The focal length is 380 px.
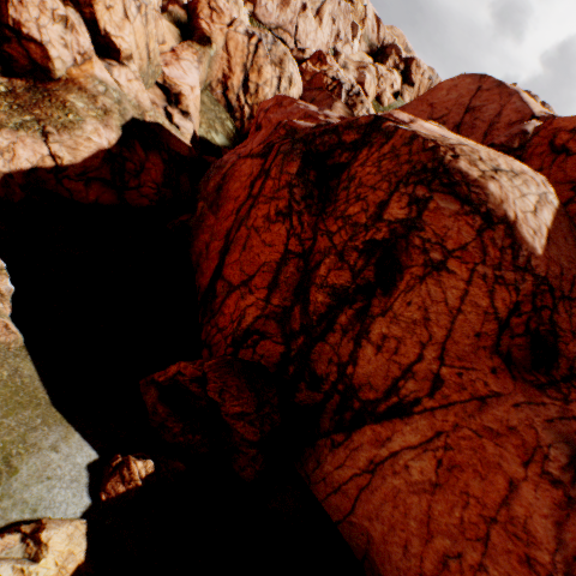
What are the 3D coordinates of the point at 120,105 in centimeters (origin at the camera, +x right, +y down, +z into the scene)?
(-870, -953, 2005)

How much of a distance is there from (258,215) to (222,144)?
18251 mm

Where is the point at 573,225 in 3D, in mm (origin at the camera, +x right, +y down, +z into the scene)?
(10164, -2253, 13588)

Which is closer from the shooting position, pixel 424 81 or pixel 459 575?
pixel 459 575

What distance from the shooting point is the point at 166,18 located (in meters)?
32.0

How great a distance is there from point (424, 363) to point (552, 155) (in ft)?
49.9

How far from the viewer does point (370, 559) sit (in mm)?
11777

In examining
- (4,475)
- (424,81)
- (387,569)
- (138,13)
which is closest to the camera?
(4,475)

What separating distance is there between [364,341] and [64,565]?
31.5 ft

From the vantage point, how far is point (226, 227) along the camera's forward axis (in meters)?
17.3

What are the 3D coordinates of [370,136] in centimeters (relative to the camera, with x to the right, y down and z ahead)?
(316, -583, 1470)

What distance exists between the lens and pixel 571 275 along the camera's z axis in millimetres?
11696

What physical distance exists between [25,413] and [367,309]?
10332mm

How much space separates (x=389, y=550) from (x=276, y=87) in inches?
1417

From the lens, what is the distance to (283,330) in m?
13.8

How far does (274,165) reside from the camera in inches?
606

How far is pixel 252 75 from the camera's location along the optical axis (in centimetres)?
3396

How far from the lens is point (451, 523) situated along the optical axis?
36.0 feet

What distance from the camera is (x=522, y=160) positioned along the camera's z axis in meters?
21.3

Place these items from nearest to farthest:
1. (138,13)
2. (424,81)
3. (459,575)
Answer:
(459,575) < (138,13) < (424,81)

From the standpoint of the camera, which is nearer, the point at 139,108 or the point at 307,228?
the point at 307,228

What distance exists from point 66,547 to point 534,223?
1513cm
